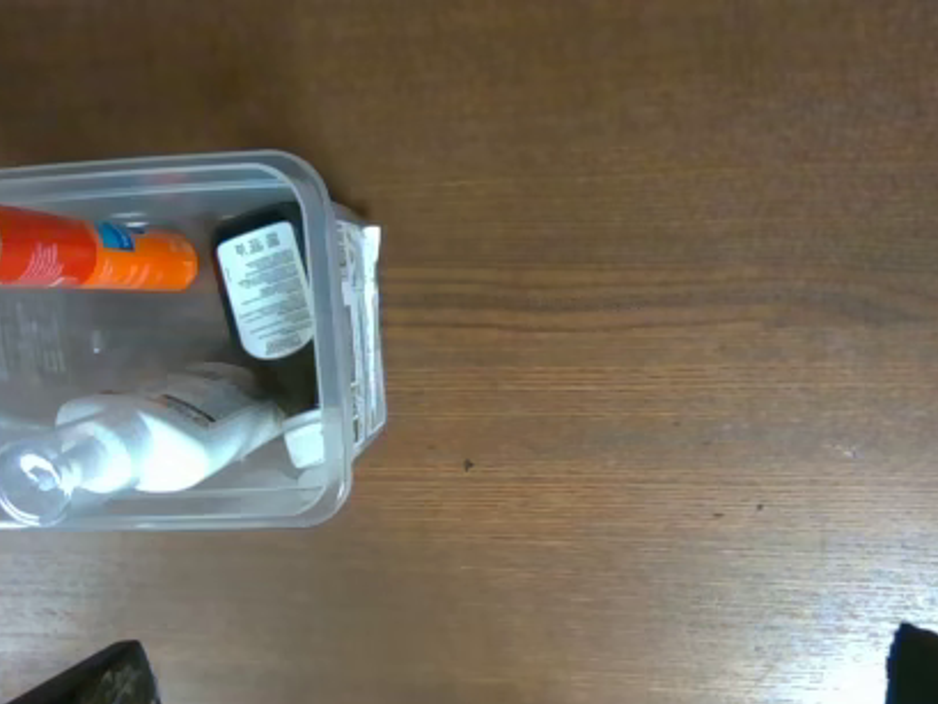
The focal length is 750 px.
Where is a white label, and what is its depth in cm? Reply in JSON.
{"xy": [262, 290], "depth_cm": 31.4}
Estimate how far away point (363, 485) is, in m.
0.37
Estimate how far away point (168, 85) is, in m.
0.35
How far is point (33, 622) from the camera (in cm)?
41.2
